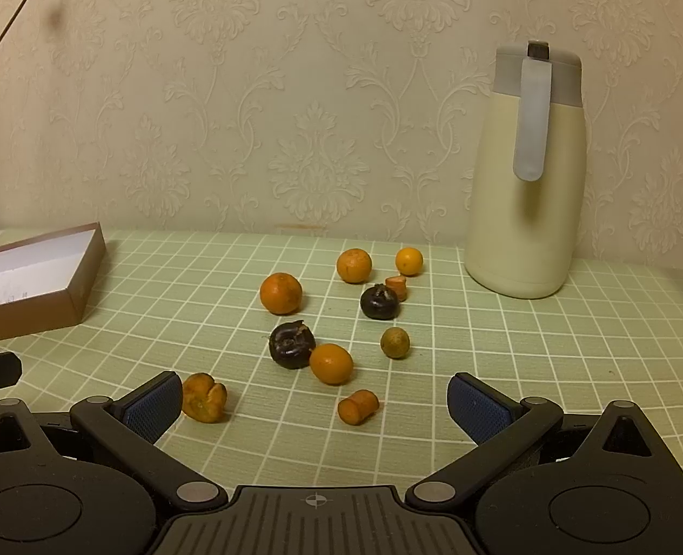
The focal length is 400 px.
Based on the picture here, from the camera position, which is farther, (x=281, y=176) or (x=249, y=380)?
(x=281, y=176)

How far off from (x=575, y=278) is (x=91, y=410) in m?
0.518

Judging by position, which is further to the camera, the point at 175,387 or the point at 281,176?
the point at 281,176

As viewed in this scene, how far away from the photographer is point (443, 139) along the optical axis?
478 millimetres

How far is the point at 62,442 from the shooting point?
71 millimetres

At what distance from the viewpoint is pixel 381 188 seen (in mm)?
524

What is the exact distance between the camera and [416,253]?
1.469ft

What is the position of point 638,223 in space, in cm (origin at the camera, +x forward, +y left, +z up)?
(47.4, -44.1, 8.0)

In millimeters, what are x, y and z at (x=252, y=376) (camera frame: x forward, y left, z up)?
(321, 73, -82)

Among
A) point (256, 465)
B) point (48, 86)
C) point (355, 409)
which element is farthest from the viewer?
point (48, 86)

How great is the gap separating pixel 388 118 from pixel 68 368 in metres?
0.458

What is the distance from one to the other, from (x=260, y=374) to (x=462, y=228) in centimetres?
34.5

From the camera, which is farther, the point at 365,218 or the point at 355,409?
the point at 365,218

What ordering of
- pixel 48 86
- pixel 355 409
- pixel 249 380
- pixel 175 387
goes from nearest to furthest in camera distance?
pixel 175 387 → pixel 355 409 → pixel 249 380 → pixel 48 86

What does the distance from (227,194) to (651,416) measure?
0.582m

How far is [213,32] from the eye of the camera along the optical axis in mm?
442

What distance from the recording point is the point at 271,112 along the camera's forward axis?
49.3 cm

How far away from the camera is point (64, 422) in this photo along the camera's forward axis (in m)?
0.074

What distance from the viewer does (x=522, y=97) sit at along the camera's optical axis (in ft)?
0.958

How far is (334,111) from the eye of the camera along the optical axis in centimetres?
48.2

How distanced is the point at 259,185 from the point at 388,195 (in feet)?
0.589

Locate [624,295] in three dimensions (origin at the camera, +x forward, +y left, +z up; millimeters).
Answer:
(414, -356, -21)

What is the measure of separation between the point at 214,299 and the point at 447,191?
32.2cm
